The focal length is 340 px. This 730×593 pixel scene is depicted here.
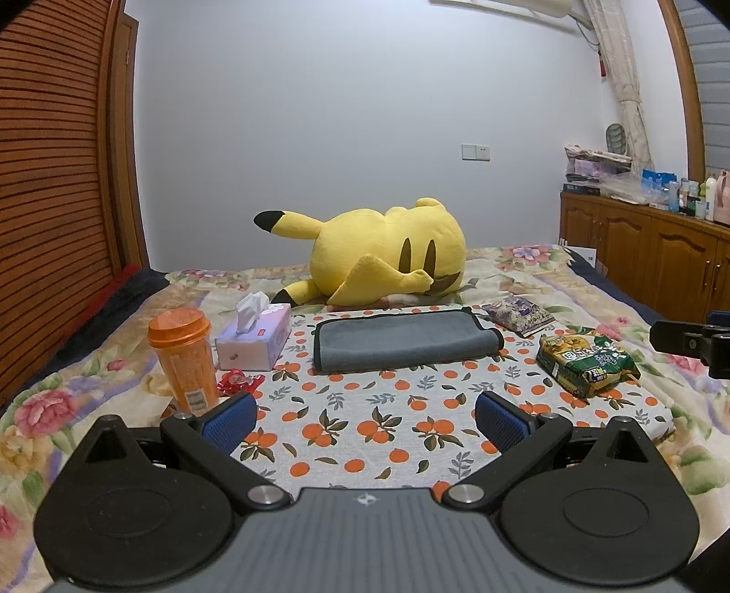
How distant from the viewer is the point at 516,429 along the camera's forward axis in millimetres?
101

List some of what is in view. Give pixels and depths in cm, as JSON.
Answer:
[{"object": "purple packet", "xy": [517, 314], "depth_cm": 61.7}, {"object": "green snack bag", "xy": [586, 365], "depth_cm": 40.9}, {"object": "yellow plush", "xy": [388, 257], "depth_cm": 79.3}, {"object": "red wrapper", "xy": [237, 380], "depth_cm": 46.3}, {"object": "orange-print cloth", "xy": [365, 424], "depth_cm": 39.8}, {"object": "tissue box", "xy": [253, 337], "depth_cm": 50.3}]

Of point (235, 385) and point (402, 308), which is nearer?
point (235, 385)

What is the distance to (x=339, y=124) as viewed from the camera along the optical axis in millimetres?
1628

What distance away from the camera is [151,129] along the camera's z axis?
1499 millimetres

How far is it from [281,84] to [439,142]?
0.943m

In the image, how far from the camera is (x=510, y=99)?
160.2cm

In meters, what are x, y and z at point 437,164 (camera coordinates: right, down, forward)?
(0.387, -0.846, 1.748)

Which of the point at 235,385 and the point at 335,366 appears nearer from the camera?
the point at 235,385

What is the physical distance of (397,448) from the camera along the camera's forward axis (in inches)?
14.06

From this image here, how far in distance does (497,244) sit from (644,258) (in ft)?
3.043

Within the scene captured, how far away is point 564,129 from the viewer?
1.665 m

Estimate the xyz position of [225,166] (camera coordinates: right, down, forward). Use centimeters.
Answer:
(-80.1, -83.5, 165.3)

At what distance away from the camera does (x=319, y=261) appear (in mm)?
800

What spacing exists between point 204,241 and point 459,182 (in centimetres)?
151.9

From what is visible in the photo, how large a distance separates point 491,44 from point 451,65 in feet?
1.117

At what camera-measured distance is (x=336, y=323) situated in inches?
25.95

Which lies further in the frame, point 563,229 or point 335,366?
point 563,229
